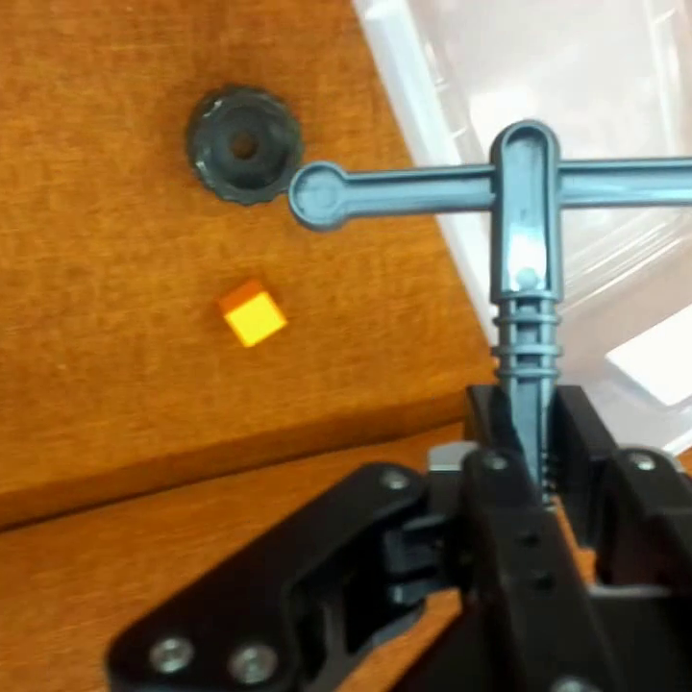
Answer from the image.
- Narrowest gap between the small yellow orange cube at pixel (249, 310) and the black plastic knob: 5 cm
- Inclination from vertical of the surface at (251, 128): 78 degrees
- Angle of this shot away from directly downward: 28 degrees
